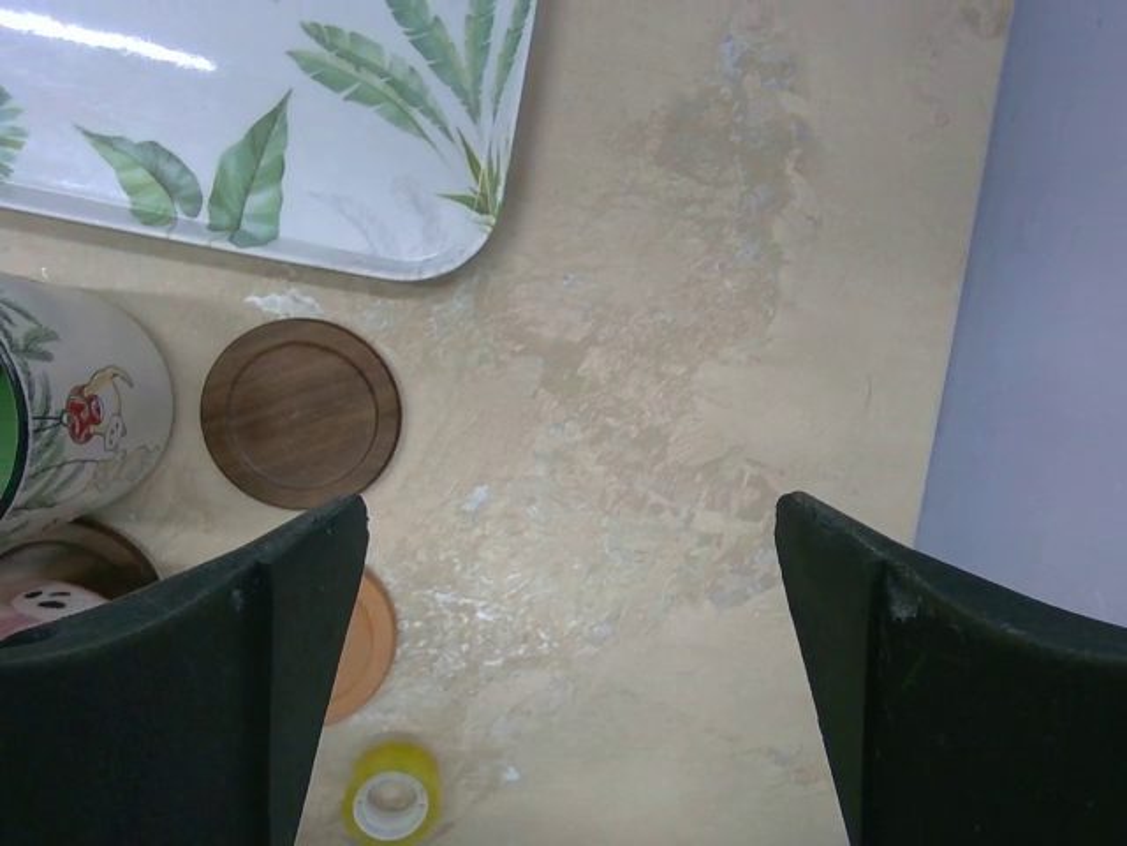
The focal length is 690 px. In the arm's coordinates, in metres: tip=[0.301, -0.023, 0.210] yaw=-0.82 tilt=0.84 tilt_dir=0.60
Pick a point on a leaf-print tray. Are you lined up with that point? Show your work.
Leaf-print tray: pixel (326, 133)
Spot straight below the gripper: (507, 437)
Error right in the picture ≈ -0.083 m
Error up in the picture ≈ 0.141 m
Picture right, in the arm's axes = (cos(yaw), sin(yaw)) = (cos(-0.82), sin(-0.82)) = (0.682, -0.731)
Picture up, in the arm's axes = (-sin(yaw), cos(yaw)) = (0.731, 0.682)
Move = error right × picture right + error up × picture up = -0.083 × (0.682, -0.731) + 0.141 × (0.731, 0.682) = (0.046, 0.157) m
Target = tip + move = (0.301, -0.023) + (0.046, 0.157) = (0.347, 0.134) m
Length of the move = √(0.046² + 0.157²) = 0.164 m
Lined up (within 0.02 m)? 0.164 ≥ 0.02, so no
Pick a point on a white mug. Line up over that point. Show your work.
White mug: pixel (83, 374)
Spot straight below the gripper: (507, 437)
Error right in the picture ≈ -0.153 m
Error up in the picture ≈ 0.031 m
Picture right, in the arm's axes = (cos(yaw), sin(yaw)) = (cos(-0.82), sin(-0.82)) = (0.682, -0.731)
Picture up, in the arm's axes = (-sin(yaw), cos(yaw)) = (0.731, 0.682)
Move = error right × picture right + error up × picture up = -0.153 × (0.682, -0.731) + 0.031 × (0.731, 0.682) = (-0.082, 0.133) m
Target = tip + move = (0.301, -0.023) + (-0.082, 0.133) = (0.219, 0.110) m
Length of the move = √((-0.082)² + 0.133²) = 0.156 m
Lined up before moving (within 0.02 m)? 0.156 ≥ 0.02, so no
